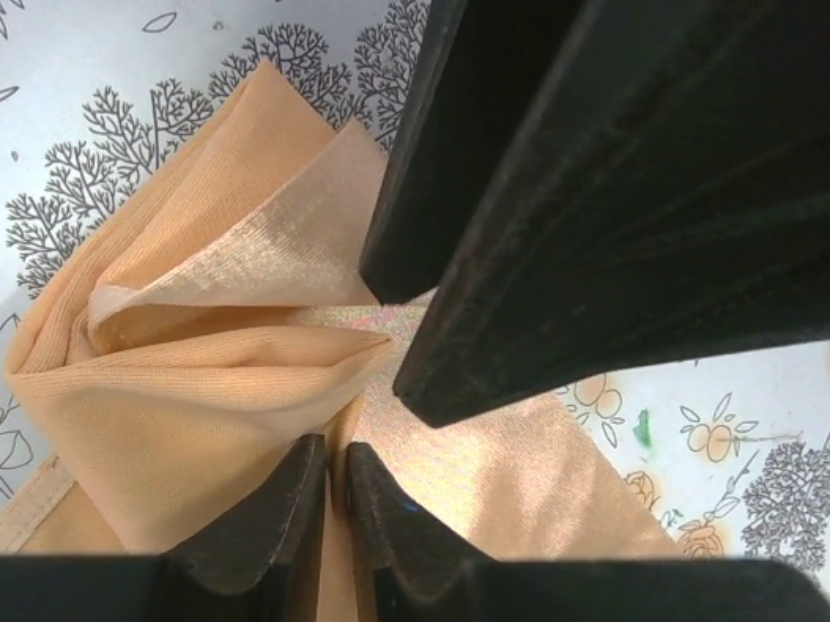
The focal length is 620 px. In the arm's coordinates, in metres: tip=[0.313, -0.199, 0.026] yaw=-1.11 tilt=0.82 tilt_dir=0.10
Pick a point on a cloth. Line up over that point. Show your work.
Cloth: at (211, 333)
Where the gripper would land: (334, 453)
Gap right in the image ~ -0.030 m
Gap up in the image ~ 0.029 m
Image right, in the arm's axes = (cos(yaw), sin(yaw)) = (cos(-1.11), sin(-1.11)) = (0.445, -0.896)
Image up, in the arm's axes = (-sin(yaw), cos(yaw)) = (0.896, 0.445)
Move = gap right * image right + gap up * image up = -0.030 * (0.445, -0.896) + 0.029 * (0.896, 0.445) = (0.013, 0.040) m
Target = tip + move = (0.313, -0.199) + (0.013, 0.040) = (0.326, -0.159) m
Length of the move = sqrt(0.013**2 + 0.040**2) = 0.042 m
Lined up before moving (within 0.02 m)? 0.042 >= 0.02, so no
